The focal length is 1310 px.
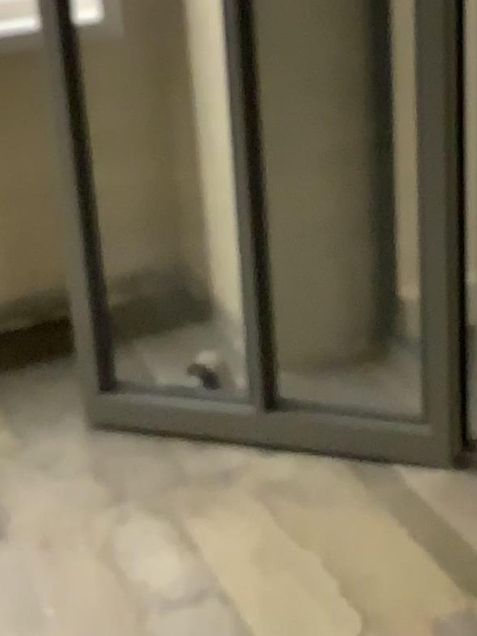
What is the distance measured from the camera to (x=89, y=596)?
7.77 feet

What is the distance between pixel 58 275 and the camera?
3270mm

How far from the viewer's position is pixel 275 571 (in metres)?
2.38

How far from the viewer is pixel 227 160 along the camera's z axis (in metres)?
2.54

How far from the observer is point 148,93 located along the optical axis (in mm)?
3264

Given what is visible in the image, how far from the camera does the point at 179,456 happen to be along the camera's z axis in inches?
109

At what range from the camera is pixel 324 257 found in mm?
2867

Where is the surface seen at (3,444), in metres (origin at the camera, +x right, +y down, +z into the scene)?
(-0.49, 0.26, 2.86)

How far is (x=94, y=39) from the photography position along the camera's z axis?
10.2 feet

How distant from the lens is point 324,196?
2.81 meters
